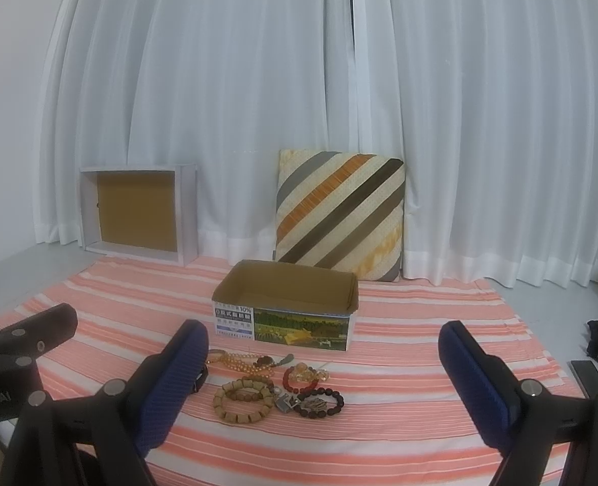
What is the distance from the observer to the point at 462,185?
2.755 ft

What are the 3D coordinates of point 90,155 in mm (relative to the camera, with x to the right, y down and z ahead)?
(-801, -323, 958)

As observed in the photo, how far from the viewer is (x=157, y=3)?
75.7cm

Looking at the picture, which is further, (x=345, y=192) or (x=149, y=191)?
(x=149, y=191)

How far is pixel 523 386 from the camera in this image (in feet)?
0.213

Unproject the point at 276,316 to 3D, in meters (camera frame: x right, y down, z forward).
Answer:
(-0.043, 0.138, 0.576)

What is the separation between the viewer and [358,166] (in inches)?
35.31

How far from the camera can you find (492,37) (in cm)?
67.9

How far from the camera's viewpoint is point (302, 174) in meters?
0.908

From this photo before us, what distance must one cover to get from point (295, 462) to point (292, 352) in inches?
9.97

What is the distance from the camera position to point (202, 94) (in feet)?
2.880

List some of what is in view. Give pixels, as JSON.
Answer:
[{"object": "amber bead strand", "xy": [241, 360]}, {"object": "dark bead bracelet", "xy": [321, 403]}, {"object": "open cardboard box", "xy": [284, 306]}, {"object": "red bracelet", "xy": [301, 379]}]

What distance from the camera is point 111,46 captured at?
843 millimetres

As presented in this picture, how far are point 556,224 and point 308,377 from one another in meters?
0.996

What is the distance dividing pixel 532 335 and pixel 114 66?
1567 mm

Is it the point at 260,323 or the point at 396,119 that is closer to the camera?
the point at 260,323

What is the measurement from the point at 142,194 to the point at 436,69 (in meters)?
1.048
